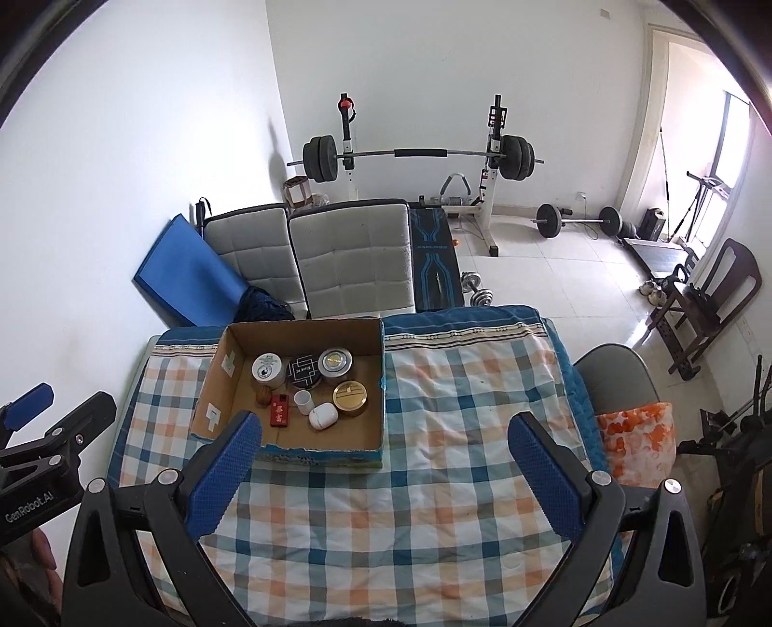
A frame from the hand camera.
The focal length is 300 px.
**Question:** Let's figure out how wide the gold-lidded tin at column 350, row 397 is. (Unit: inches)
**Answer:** 2.8 inches.

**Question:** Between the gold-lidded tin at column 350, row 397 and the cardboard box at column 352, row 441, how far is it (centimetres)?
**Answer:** 8.8 centimetres.

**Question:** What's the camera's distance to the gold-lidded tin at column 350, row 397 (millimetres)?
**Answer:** 573 millimetres.

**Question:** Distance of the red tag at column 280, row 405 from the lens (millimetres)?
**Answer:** 583 millimetres.

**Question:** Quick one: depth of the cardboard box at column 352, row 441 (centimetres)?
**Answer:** 53.7 centimetres.

